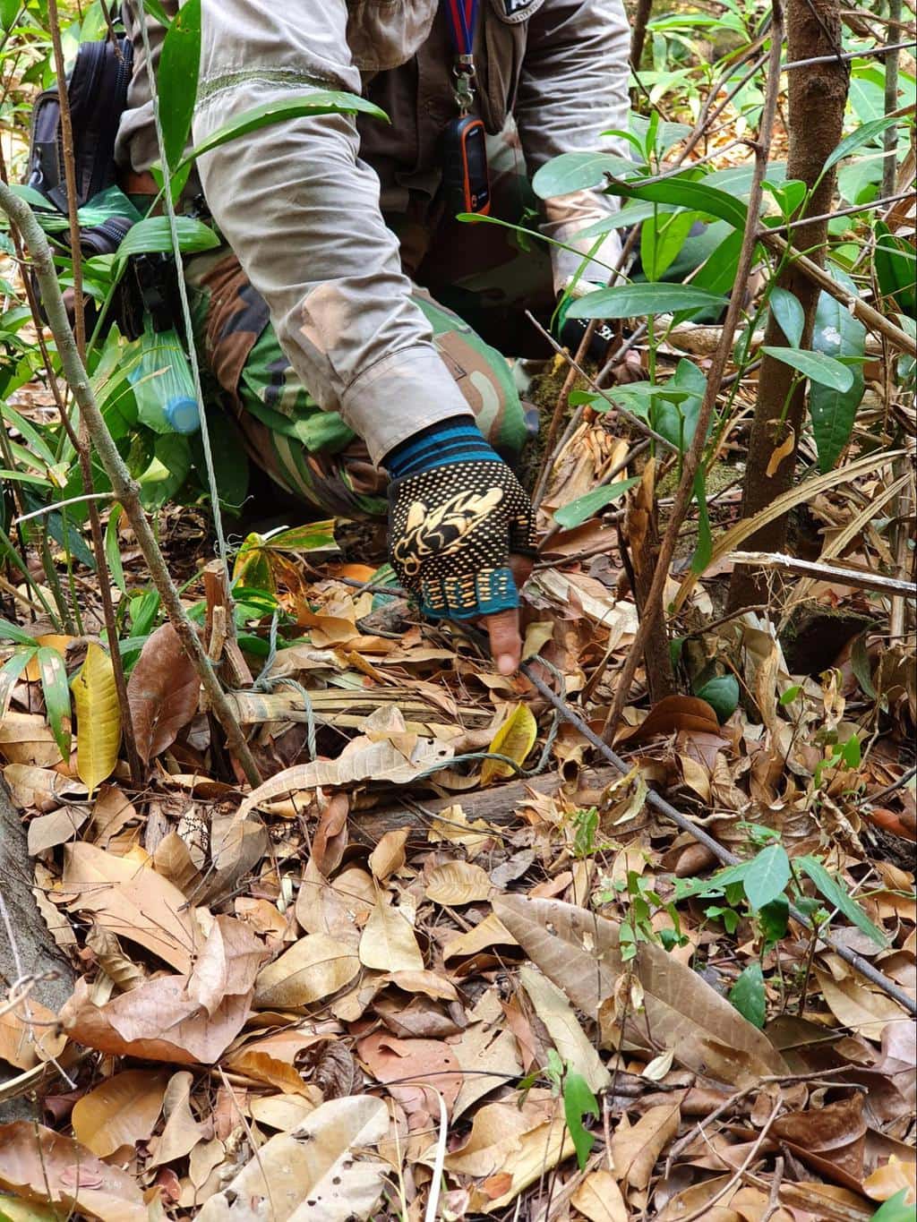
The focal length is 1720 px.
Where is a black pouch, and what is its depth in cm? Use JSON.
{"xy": [87, 123], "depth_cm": 154.3}
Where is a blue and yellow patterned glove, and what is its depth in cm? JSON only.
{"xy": [456, 523], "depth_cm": 127.3}
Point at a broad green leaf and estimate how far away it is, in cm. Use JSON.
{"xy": [285, 114], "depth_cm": 102.6}
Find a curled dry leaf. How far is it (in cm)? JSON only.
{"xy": [660, 981], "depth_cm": 96.2}
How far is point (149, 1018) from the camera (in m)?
0.959
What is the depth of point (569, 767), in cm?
114.9
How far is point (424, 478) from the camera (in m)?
1.306
